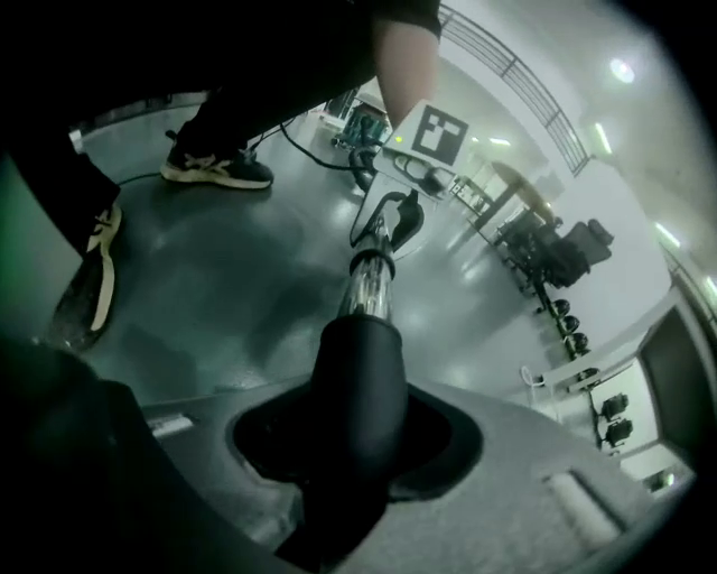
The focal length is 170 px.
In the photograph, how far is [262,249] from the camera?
11.43 inches

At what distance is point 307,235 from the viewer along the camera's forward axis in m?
0.364

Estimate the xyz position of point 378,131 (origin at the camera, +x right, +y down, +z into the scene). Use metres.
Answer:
(0.137, -1.194, 1.009)

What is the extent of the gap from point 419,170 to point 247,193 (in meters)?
0.430

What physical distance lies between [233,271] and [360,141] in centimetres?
143.0

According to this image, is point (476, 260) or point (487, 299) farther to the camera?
point (476, 260)

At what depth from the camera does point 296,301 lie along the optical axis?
0.862 feet

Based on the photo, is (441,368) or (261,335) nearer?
(261,335)

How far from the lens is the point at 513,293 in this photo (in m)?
1.039

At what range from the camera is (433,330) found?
1.175 feet

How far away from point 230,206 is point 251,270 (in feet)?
0.680

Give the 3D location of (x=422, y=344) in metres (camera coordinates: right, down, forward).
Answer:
(0.128, 0.115, 0.322)

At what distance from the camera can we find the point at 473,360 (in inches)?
14.23

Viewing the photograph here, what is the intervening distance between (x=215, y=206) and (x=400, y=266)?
486mm

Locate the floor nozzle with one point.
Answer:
(355,369)

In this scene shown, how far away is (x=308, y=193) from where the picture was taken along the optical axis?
0.480m

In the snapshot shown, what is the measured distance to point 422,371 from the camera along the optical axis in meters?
0.284

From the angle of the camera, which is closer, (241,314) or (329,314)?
(241,314)
